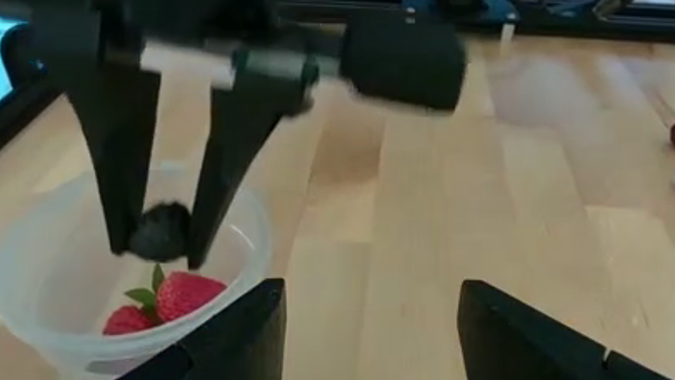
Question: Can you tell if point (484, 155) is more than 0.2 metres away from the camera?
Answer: yes

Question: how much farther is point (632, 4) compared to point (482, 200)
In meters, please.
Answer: 0.261

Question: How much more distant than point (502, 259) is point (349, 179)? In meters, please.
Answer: 0.063

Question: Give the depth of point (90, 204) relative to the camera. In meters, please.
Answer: 0.242

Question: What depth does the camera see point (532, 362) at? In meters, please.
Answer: 0.074

